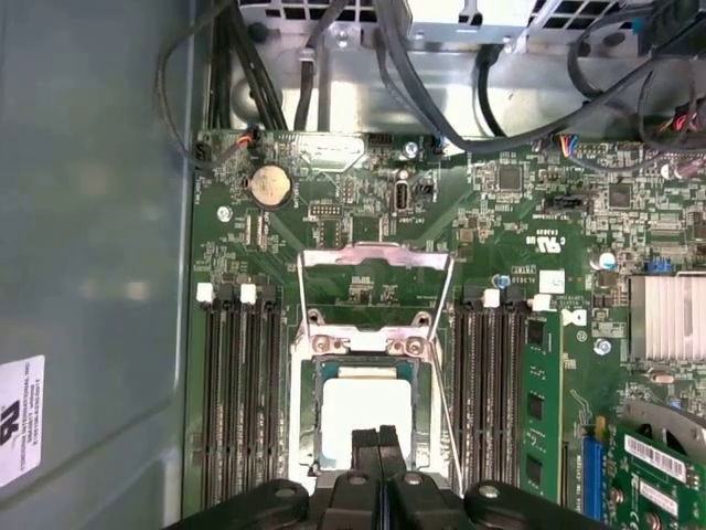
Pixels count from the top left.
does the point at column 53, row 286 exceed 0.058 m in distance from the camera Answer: Yes
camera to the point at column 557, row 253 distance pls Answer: Approx. 22.5 cm
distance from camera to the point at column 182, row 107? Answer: Approx. 21.1 cm
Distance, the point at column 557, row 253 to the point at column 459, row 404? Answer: Approx. 9.2 cm
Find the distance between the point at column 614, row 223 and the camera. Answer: Approx. 22.6 cm
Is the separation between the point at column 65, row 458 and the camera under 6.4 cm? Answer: No
